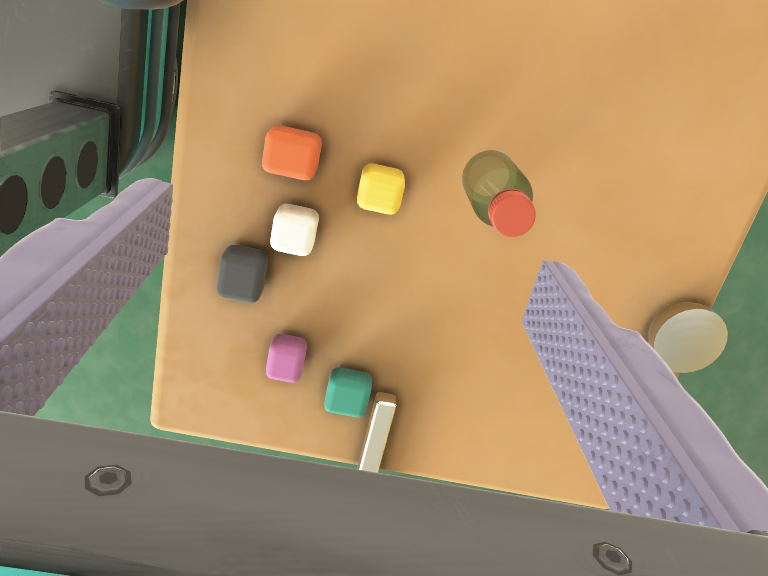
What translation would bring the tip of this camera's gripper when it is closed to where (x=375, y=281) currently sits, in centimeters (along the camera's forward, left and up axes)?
(24.3, -0.3, -0.6)

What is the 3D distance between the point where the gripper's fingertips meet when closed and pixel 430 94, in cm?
22.4

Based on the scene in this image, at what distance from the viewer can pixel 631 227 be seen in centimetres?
43.4

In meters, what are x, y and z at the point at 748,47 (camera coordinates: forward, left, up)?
(0.387, -0.224, 0.148)

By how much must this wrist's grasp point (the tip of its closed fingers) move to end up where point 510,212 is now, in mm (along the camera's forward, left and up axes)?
(128, -77, 30)

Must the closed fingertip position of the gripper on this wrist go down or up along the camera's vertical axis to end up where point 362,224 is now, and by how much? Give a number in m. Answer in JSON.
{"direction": "up", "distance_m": 0.033}

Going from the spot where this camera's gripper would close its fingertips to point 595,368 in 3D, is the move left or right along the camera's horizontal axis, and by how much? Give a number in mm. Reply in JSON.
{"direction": "right", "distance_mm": 62}

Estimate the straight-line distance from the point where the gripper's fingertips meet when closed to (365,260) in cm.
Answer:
23.6

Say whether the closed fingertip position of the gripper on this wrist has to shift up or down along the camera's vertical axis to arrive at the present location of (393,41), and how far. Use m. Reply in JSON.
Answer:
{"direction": "up", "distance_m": 0.141}

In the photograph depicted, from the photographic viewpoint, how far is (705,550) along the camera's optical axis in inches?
3.13

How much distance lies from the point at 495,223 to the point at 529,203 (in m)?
0.02

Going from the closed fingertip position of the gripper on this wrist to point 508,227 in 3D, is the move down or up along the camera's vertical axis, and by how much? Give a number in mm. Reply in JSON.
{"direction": "up", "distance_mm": 22}

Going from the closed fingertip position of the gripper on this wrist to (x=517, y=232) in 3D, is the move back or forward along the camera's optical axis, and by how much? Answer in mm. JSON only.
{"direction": "forward", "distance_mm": 133}

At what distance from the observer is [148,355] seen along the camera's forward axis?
1393 millimetres

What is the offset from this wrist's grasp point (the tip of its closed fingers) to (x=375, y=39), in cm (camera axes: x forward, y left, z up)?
(17.7, -0.4, 14.2)

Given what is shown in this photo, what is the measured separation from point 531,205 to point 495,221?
21 mm

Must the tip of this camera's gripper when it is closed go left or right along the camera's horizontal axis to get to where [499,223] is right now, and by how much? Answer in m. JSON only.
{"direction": "right", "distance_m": 0.071}

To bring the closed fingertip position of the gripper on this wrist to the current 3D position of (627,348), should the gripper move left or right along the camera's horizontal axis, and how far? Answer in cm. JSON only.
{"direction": "right", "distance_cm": 6.9}

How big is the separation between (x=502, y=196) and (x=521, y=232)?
2.2 cm

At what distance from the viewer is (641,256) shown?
1.452ft
